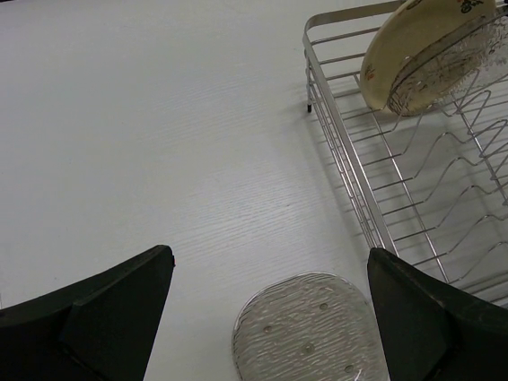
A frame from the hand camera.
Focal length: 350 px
**In the approach direction, what's the distance between the fingertips and the tan plate seen at (424, 20)?**
11.5 inches

**How far is the translucent speckled plate seen at (310, 359) laterally from where the fingertips are?**
right 1.4 inches

**How far laterally do the gripper fingers have to travel to be aligned with the tan plate seen at (424, 20)?**
right 5.8 inches

**gripper pushed 0.7 inches where it points... still short of the translucent speckled plate seen at (310, 359)?**
yes

